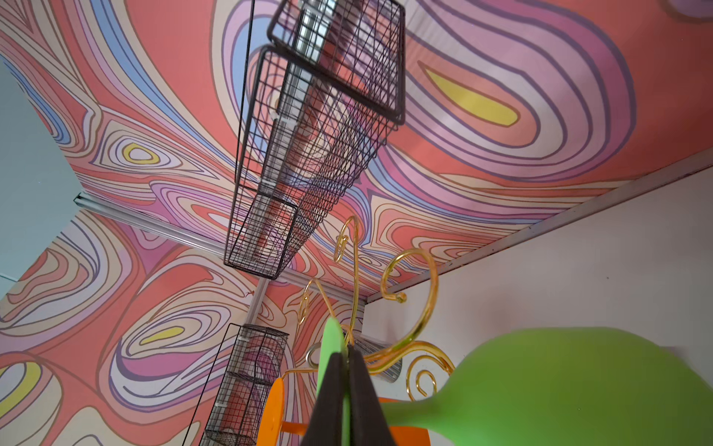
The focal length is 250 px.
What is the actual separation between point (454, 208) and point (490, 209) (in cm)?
6.1

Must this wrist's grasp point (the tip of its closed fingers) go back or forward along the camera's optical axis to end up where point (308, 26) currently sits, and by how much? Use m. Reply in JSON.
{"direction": "forward", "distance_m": 0.154}

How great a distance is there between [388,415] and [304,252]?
707mm

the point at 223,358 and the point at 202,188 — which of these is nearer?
the point at 202,188

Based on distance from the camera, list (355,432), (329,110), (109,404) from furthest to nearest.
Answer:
(109,404) > (329,110) > (355,432)

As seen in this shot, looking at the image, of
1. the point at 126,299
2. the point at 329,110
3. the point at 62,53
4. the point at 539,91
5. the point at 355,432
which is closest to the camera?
the point at 355,432

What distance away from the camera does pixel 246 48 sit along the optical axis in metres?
0.33

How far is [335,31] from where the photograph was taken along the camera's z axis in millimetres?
267

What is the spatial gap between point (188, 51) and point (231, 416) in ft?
2.54

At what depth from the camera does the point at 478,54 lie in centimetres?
27.9

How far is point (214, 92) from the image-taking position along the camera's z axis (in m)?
0.40

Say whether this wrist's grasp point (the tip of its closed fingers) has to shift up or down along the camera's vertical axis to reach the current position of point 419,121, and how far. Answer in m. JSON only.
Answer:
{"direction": "up", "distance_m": 0.187}

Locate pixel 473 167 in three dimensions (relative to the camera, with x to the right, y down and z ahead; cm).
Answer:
(21.0, -8.3, 39.7)

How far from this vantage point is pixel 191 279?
2.546 feet

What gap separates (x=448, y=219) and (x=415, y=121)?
0.23 m

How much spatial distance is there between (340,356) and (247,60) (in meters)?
0.39

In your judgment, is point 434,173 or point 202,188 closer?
point 434,173

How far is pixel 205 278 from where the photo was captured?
79.2cm

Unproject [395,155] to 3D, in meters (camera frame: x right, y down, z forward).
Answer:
(0.089, -0.105, 0.414)

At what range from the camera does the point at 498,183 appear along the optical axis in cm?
40.9

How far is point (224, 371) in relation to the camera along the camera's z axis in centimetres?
68.6

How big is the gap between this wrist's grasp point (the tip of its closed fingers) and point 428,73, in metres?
0.33

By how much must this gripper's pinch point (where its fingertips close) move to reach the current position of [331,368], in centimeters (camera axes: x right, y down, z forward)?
(-0.2, -0.6, -1.3)

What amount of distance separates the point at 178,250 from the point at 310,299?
0.46 metres

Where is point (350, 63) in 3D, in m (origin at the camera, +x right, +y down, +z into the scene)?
(0.010, -0.188, 0.315)

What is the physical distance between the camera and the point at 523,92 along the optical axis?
297 millimetres

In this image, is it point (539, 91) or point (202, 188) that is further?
point (202, 188)
